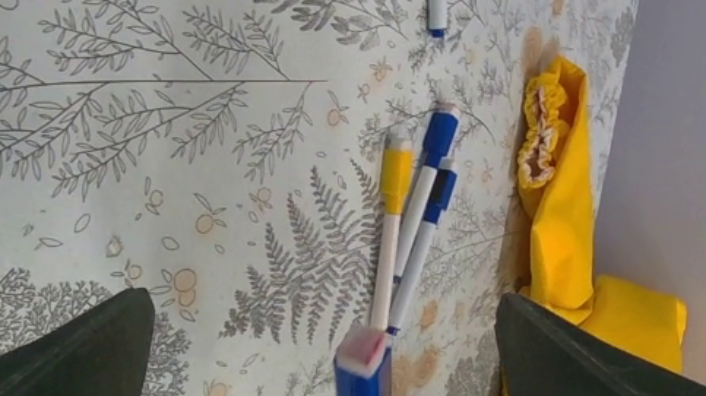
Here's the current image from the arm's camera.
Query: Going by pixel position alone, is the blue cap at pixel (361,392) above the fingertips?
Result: No.
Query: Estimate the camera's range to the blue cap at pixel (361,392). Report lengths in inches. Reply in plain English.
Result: 6.5 inches or so.
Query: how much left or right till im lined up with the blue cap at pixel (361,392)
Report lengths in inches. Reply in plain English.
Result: Probably 0.3 inches right.
